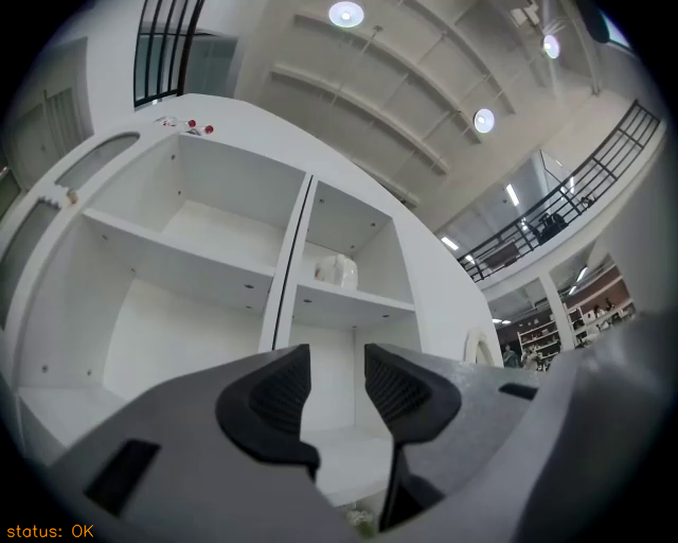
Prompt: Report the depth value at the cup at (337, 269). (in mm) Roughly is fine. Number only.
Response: 309

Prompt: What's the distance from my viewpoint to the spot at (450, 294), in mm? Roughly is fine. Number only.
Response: 1042

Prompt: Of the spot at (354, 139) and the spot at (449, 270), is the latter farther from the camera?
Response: no

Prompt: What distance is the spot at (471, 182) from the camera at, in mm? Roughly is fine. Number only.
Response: 3798

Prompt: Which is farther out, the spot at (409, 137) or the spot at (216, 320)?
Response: spot at (409, 137)

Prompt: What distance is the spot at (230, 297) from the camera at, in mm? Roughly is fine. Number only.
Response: 292

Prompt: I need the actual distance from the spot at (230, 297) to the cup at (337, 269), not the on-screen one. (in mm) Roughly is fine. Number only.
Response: 229

